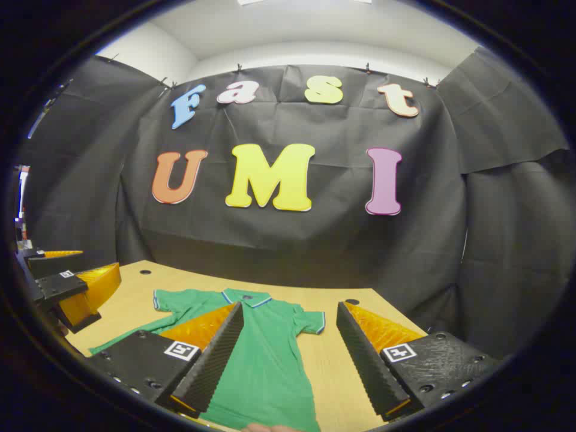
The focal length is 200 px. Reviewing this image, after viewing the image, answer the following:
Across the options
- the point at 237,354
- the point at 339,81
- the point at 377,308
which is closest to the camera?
the point at 237,354

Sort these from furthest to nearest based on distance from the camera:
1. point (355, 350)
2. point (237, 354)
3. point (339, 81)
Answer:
point (339, 81) → point (237, 354) → point (355, 350)

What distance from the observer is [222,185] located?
0.771 metres

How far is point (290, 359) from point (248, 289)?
42.0 cm

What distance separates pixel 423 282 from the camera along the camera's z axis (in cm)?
62.8

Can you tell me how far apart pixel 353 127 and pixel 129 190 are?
116.8 centimetres

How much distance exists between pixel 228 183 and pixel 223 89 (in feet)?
2.302

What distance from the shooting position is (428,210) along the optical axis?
0.654 metres

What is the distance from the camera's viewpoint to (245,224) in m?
0.746

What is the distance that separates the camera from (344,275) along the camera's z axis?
0.750m

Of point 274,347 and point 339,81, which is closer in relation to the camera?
point 274,347

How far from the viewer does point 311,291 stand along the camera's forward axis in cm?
71.2

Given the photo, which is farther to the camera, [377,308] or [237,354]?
[377,308]

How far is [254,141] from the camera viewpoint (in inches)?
30.95

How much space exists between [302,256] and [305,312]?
26.9 centimetres

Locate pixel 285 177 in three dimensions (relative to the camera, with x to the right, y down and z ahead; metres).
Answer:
(-0.011, -0.175, 0.752)

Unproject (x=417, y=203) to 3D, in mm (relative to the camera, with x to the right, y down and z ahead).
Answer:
(533, -65, 665)

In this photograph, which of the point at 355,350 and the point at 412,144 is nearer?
the point at 355,350

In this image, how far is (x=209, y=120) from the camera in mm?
822

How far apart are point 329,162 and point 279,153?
0.688 ft

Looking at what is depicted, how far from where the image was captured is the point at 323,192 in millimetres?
728

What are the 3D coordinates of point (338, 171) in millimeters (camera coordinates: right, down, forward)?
(200, -199, 725)

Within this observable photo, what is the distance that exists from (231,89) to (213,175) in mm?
620
